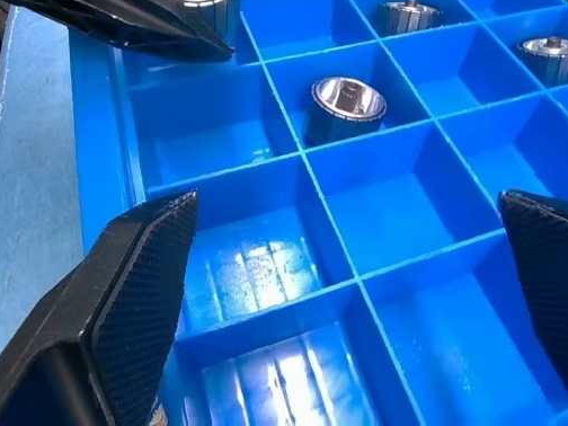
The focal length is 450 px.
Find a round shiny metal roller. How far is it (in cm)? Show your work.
Position in the image: (347, 109)
Opposite edges: (309, 114), (384, 98)
Size in the image = √((384 − 309)² + (114 − 98)²) = 77 px
Physical size ≈ 3.5 cm
Distance = focal length × physical size ÷ size in the image = 450 × 3.5 ÷ 77 = 20.5 cm
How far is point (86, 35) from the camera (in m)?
0.17
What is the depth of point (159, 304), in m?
0.08
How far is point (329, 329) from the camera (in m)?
0.16
